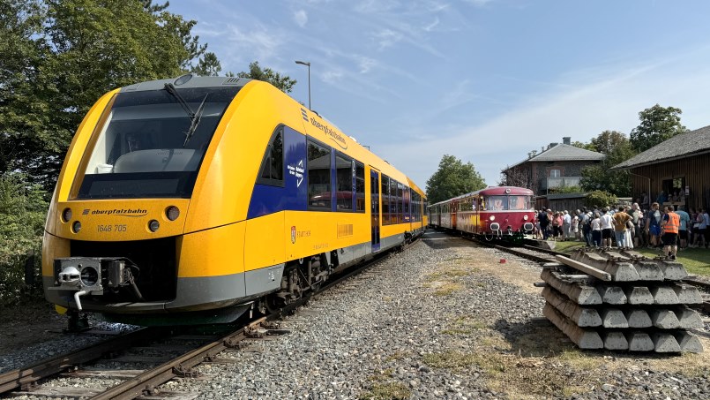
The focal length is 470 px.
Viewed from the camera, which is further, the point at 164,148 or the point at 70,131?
the point at 70,131

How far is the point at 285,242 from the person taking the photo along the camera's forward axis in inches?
239

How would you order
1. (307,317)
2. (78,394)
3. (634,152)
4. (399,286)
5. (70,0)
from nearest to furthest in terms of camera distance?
(78,394) → (307,317) → (399,286) → (70,0) → (634,152)

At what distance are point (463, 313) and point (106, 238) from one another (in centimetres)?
505

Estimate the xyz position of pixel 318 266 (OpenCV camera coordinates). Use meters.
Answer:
(-0.61, 1.12, 7.94)

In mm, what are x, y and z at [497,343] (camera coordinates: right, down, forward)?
(1663, 1684, 5492)

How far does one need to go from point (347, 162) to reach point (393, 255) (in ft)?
31.7

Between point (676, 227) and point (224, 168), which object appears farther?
point (676, 227)

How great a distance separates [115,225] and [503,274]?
9.11 metres

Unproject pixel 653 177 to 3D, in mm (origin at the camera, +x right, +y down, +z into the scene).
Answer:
(15128, -1119, 23797)

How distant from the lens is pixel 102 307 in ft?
15.4

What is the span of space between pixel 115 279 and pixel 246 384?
1.60m

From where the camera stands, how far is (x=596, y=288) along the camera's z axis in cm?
497

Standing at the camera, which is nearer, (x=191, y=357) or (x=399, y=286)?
(x=191, y=357)

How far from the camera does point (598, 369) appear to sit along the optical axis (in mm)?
4441

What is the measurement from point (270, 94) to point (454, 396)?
4.18 metres

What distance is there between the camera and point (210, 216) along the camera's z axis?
4688 mm

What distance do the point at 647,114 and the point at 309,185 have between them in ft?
187

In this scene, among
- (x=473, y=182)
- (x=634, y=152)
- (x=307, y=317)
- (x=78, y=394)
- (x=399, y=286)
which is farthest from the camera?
(x=473, y=182)

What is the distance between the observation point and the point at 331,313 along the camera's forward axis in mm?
7570

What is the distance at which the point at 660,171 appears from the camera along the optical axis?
76.2ft

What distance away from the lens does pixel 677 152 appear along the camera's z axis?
2047 centimetres

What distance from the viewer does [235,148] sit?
16.7 ft
